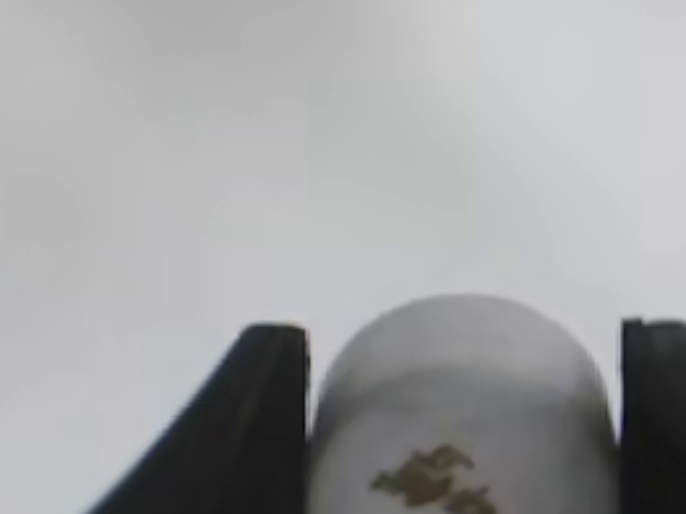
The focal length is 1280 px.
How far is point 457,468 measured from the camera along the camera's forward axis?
0.339 feet

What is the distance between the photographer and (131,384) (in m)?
0.381

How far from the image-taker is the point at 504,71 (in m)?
0.391

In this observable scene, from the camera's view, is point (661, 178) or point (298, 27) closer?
point (298, 27)

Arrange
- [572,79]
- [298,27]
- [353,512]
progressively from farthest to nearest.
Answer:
[572,79]
[298,27]
[353,512]

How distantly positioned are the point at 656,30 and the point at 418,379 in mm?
332

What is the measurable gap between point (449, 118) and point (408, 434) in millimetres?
294

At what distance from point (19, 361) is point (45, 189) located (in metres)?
0.049

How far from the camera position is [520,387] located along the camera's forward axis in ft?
0.333

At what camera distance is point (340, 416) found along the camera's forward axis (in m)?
0.104

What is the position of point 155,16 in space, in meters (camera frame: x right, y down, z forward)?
(-0.050, -0.064, 0.344)

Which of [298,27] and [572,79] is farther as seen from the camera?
[572,79]

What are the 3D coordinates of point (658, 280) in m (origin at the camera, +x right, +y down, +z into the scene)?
(0.112, 0.009, 0.446)

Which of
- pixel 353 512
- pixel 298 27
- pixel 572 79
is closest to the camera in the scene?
pixel 353 512

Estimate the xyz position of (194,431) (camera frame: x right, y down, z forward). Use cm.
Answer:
(-1.1, 1.3, 9.9)

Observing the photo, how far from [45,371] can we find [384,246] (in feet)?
0.341

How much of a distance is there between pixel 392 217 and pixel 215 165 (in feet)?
0.197

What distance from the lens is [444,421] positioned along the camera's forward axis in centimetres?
10.2

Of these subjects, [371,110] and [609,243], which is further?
[609,243]

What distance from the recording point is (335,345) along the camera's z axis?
40.4 cm

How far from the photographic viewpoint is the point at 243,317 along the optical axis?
38.8 centimetres

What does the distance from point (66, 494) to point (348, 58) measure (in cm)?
14.9

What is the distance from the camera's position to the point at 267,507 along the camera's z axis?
98 mm
